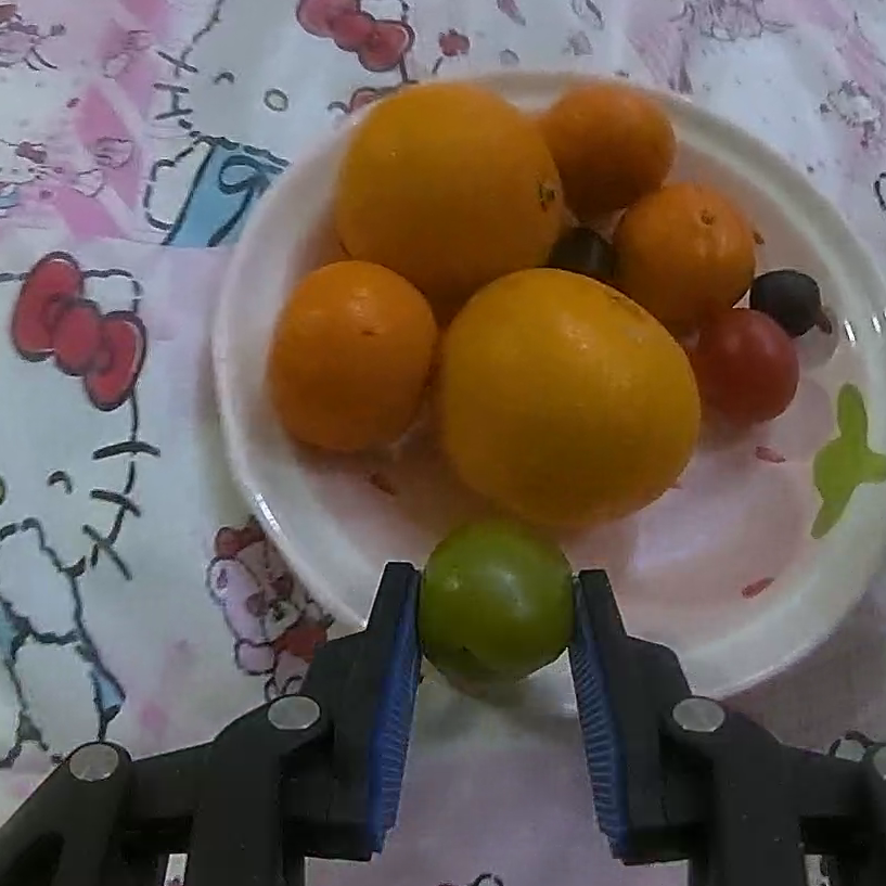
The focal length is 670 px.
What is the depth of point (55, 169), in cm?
16.8
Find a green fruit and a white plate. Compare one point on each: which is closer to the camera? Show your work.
Green fruit: pixel (495, 599), depth: about 10.7 cm
White plate: pixel (804, 590), depth: about 15.0 cm
Compare the depths: 10.7 < 15.0
Answer: green fruit
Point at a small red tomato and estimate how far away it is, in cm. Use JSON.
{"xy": [748, 363], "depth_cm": 17.2}
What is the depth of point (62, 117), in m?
0.176
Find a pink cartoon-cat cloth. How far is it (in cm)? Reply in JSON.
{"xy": [56, 373], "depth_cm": 14.4}
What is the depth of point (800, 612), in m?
0.145
